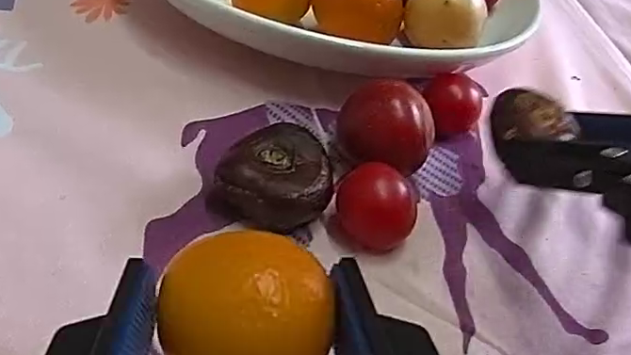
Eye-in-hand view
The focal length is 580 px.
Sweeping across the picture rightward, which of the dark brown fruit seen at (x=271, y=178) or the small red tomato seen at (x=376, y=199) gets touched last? The small red tomato.
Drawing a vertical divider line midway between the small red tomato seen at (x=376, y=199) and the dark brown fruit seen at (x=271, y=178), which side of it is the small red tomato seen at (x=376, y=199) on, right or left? Right.
